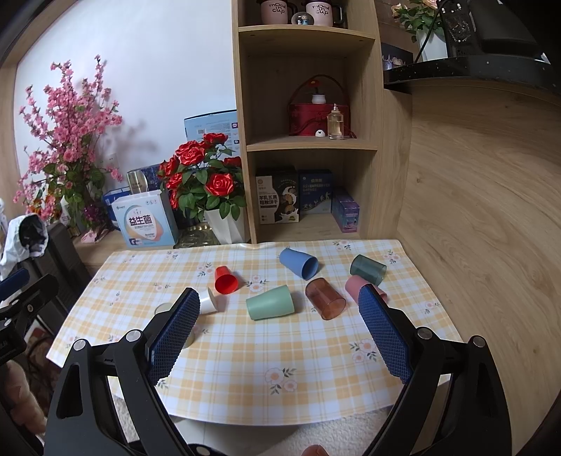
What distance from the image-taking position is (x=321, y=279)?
507 millimetres

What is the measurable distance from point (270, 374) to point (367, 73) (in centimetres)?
85.1

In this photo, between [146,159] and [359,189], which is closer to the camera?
[359,189]

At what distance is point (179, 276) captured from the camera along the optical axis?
620 millimetres

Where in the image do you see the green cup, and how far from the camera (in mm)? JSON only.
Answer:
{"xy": [270, 302], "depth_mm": 462}

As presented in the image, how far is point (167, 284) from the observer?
592 millimetres

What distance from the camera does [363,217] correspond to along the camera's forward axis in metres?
0.754

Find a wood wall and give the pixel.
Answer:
(491, 210)

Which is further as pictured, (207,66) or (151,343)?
(207,66)

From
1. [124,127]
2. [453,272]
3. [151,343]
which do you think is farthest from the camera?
[124,127]

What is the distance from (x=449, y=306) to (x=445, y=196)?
0.290 meters

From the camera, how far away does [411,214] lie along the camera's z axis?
2.009ft

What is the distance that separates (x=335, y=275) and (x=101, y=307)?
2.415 feet

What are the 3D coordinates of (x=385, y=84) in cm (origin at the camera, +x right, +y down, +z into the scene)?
(31.6, -43.4, 46.3)

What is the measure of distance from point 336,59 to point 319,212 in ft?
2.298

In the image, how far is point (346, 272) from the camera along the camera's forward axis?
0.604m

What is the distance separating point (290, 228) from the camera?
88.4 centimetres

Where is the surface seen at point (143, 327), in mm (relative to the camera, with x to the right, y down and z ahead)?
(-345, 243, 447)

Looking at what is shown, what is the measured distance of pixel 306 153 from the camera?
0.896m
